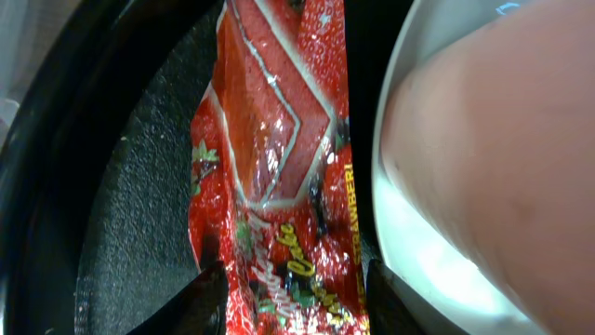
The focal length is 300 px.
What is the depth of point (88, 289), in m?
0.100
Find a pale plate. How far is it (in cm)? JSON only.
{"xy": [447, 279], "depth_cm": 12.2}
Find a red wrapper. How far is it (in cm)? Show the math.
Location: (273, 212)
Edges: (191, 175), (351, 162)
Apparent size = √((351 − 191)² + (175 − 162)²) = 161 px
Real size ≈ 4.8 cm
Distance from the camera = focal length × real size ÷ apparent size = 300 × 4.8 ÷ 161 = 8.9 cm
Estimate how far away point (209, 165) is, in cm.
9.0
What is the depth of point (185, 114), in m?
0.097
